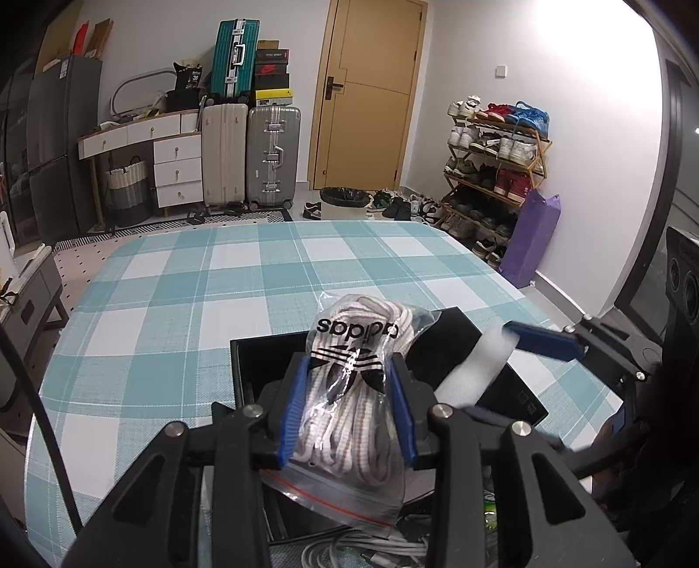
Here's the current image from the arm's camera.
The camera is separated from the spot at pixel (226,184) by 1.579 m.
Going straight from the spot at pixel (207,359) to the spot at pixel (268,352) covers 0.101 m.
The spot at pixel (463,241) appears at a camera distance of 1.678 m.
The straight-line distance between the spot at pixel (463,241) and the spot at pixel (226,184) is 1.648 m.
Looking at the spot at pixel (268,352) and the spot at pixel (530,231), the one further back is the spot at pixel (530,231).
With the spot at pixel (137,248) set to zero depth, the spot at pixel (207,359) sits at -0.141 m.
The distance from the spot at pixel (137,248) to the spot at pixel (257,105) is 1.569 m.
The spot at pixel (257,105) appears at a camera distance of 1.398 m.
